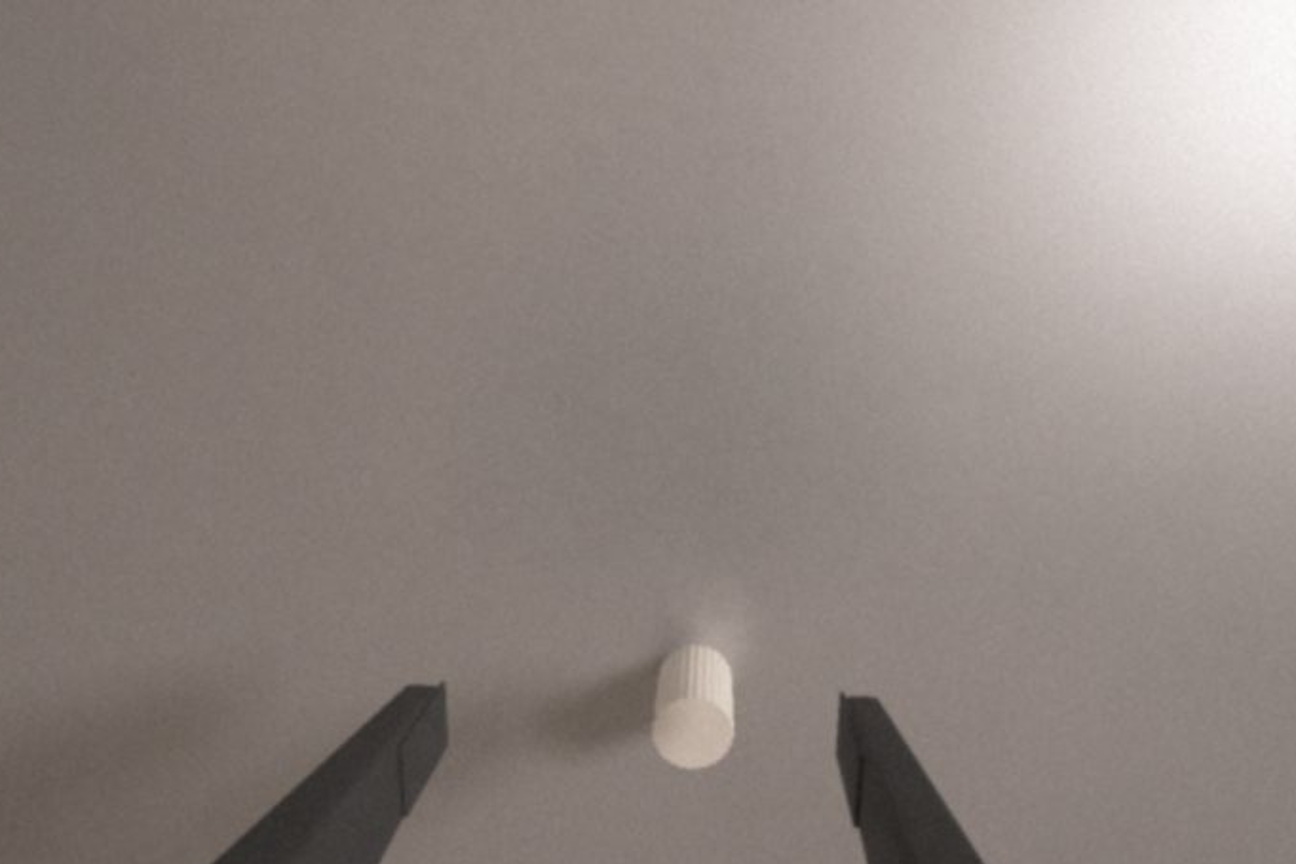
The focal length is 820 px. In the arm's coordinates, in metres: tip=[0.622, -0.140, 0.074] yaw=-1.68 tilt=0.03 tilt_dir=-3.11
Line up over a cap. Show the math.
Cap: pixel (694, 707)
Where the gripper would land: (661, 591)
Error right in the image ≈ 0.008 m
Error up in the image ≈ -0.015 m
Image right, in the arm's axes = (cos(yaw), sin(yaw)) = (cos(-1.68), sin(-1.68)) = (-0.109, -0.994)
Image up, in the arm's axes = (-sin(yaw), cos(yaw)) = (0.994, -0.109)
Move = error right × image right + error up × image up = 0.008 × (-0.109, -0.994) + (-0.015) × (0.994, -0.109) = (-0.016, -0.006) m
New position = tip + move = (0.622, -0.140) + (-0.016, -0.006) = (0.606, -0.146) m
Distance to move = √((-0.016)² + (-0.006)²) = 0.017 m
Lined up to begin with (within 0.02 m)? 0.017 < 0.02, so yes
